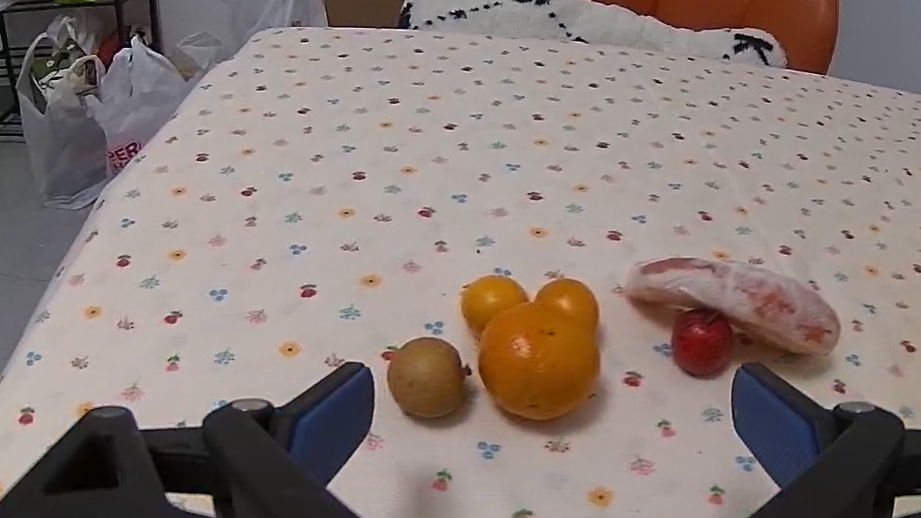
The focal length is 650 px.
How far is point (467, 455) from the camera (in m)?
0.198
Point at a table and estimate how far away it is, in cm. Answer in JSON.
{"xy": [476, 177], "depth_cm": 33.2}
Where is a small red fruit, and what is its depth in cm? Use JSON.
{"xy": [702, 342], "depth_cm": 23.5}
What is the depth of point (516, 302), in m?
0.232
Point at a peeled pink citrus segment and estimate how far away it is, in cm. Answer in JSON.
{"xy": [737, 303], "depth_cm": 22.7}
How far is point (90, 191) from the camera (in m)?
1.320
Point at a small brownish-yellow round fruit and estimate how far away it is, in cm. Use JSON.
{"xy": [428, 377], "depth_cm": 19.7}
